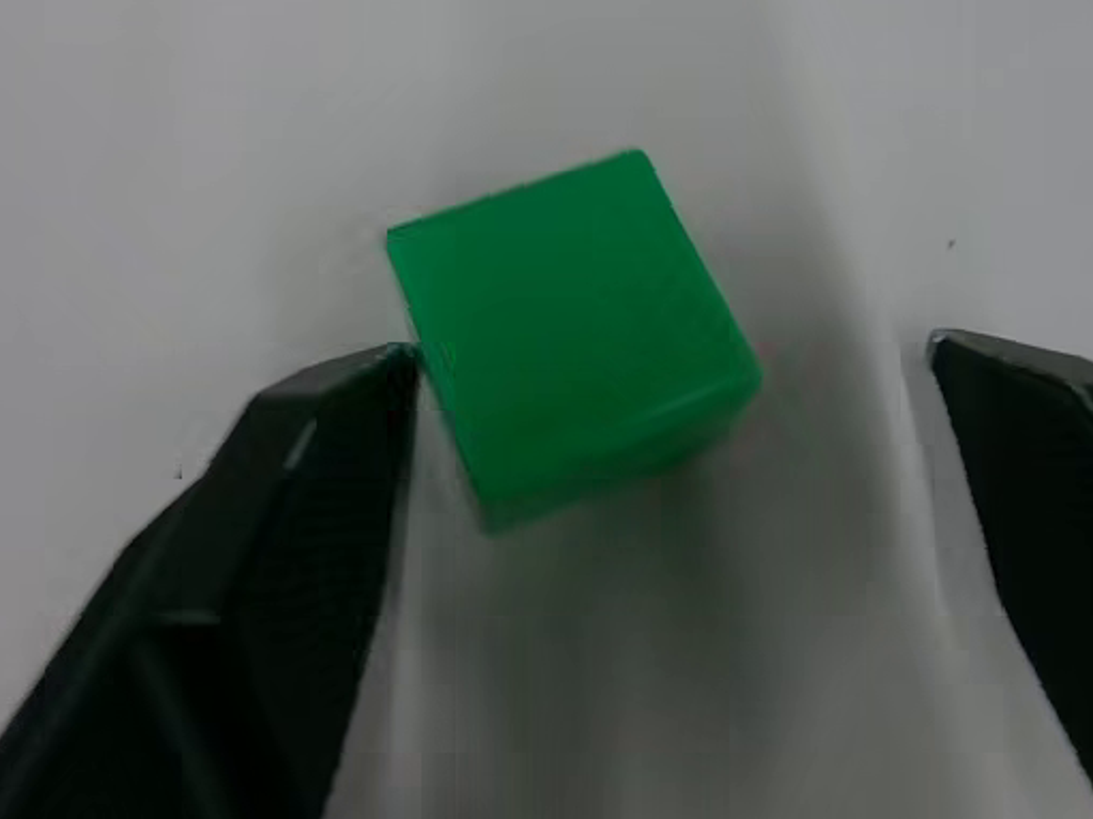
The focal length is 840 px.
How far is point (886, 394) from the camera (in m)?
0.112
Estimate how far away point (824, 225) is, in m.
0.122
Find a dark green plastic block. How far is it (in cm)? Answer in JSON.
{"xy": [585, 351], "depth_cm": 8.7}
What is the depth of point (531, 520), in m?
0.099
